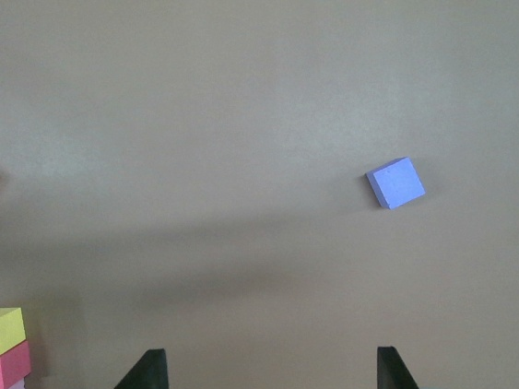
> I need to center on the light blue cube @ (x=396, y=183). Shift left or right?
right
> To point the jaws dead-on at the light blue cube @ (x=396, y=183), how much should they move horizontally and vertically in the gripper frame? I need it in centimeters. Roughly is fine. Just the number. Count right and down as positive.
16, -7
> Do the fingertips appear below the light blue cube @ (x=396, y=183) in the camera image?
yes
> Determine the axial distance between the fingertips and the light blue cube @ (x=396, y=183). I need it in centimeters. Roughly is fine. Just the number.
37
